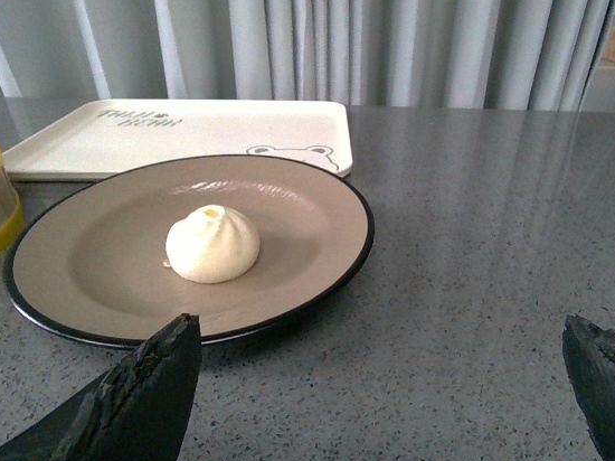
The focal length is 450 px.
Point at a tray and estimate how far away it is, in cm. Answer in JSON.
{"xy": [109, 138], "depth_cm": 57.5}
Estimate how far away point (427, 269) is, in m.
0.333
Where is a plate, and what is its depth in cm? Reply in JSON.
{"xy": [86, 275], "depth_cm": 26.8}
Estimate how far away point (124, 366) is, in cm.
7.8
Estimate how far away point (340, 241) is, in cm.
28.6
